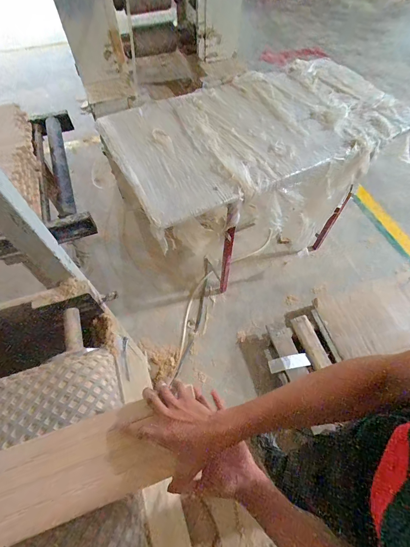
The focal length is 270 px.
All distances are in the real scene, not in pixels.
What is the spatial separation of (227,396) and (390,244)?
1.516 meters

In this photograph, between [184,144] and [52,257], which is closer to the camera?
[52,257]

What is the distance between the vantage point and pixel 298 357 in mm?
1326

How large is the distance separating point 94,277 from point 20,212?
1284mm

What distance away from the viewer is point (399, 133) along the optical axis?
1129 mm

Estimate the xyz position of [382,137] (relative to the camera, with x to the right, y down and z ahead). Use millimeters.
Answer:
(720, -551, 1099)

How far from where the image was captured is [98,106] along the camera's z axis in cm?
121.8

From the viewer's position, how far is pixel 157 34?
1.381m

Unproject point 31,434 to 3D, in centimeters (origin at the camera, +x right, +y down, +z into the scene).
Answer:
(-29.1, 27.0, 45.4)

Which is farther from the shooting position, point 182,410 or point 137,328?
point 137,328

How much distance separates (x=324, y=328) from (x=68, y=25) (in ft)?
5.799

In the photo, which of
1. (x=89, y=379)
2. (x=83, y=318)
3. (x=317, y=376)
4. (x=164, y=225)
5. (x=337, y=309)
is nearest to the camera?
(x=317, y=376)

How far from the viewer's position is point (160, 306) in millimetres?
1536

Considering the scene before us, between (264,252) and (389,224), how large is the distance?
921 mm

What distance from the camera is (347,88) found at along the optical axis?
123.5 centimetres

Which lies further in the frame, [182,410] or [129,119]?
[129,119]

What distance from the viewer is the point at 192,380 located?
4.267 ft

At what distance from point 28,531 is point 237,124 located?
4.277 feet

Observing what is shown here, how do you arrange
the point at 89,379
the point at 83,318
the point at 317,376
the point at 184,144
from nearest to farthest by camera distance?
the point at 317,376 < the point at 89,379 < the point at 83,318 < the point at 184,144

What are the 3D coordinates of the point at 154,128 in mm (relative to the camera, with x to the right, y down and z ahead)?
(-216, -616, 1147)

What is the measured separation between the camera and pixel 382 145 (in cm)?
112.3

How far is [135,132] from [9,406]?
100.3 centimetres

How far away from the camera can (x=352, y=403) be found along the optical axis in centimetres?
35.8
